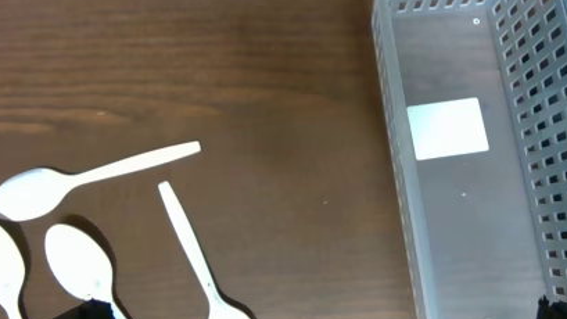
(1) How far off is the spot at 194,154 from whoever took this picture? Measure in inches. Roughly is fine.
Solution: ~14 inches
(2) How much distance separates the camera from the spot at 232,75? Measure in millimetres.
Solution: ~377 millimetres
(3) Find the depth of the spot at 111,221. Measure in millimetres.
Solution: ~358 millimetres
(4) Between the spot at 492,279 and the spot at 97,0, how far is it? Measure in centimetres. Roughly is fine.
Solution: ~40 centimetres
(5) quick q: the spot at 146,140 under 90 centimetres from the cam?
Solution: yes
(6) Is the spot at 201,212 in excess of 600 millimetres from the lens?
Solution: no
